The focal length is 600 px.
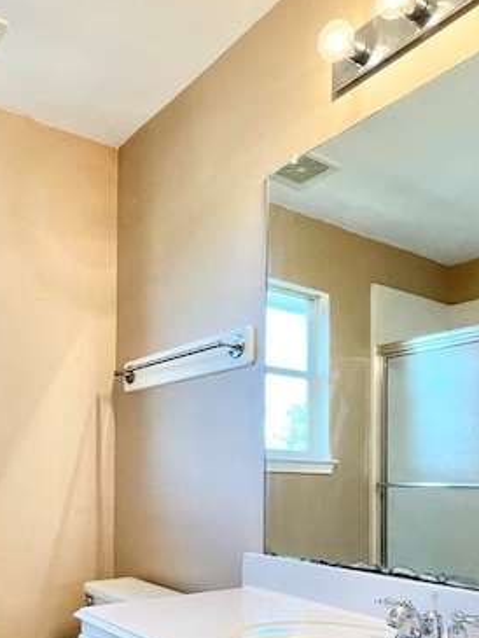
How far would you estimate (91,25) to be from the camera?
1999mm

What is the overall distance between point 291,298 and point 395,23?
63 centimetres

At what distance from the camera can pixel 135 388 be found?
2.24 metres

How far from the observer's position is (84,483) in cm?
221

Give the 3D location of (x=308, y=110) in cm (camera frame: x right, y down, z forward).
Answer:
(16, -51, 183)

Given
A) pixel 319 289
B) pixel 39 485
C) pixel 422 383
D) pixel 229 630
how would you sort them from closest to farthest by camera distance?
1. pixel 229 630
2. pixel 422 383
3. pixel 319 289
4. pixel 39 485

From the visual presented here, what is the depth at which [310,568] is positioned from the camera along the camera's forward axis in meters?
1.47

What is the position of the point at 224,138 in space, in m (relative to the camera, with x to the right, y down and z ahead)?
(-0.07, -0.52, 2.09)

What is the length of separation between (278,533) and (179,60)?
1.52 metres

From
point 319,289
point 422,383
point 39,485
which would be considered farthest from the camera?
point 39,485

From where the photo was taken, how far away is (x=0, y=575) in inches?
75.3

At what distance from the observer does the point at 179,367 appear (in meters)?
2.05

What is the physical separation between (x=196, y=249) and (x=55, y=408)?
0.77 meters

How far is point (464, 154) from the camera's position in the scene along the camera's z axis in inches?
58.5

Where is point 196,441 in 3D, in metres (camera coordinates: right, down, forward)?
(-0.14, 0.41, 1.95)

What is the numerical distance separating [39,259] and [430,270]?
142 centimetres

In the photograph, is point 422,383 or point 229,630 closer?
point 229,630

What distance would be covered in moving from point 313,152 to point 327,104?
0.39ft

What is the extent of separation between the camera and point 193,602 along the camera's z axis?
4.43 ft

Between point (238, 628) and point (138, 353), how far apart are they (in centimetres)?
129

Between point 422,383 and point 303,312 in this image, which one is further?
point 303,312

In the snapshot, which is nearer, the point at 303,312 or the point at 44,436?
the point at 303,312

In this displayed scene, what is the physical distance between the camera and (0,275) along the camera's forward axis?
217 centimetres
